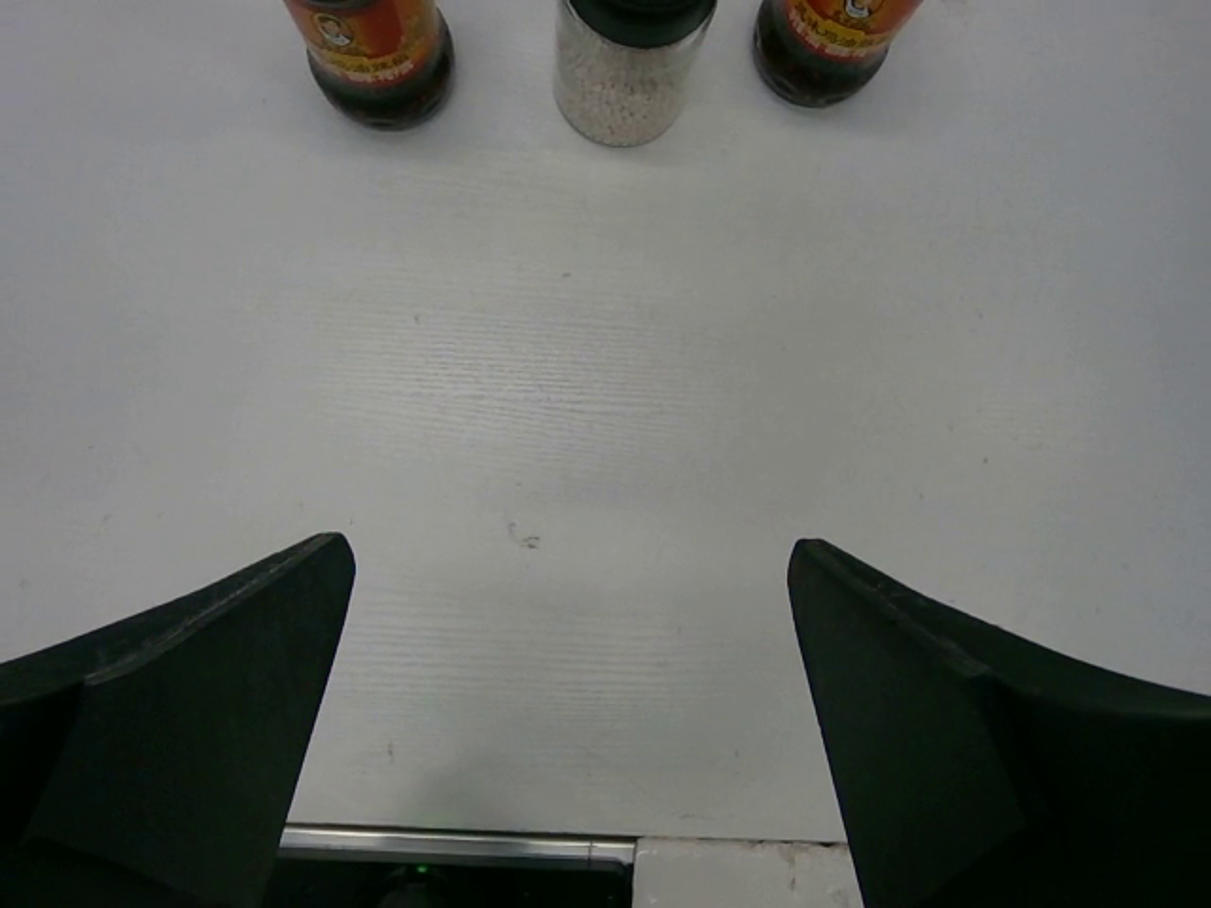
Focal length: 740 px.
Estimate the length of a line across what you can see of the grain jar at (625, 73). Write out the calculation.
True size ≈ 6.0 cm
Edge pixels: (555, 73), (689, 73)
Apparent size = 689 − 555 = 134 px
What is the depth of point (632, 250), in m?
0.359
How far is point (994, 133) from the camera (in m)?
0.376
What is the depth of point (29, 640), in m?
0.332
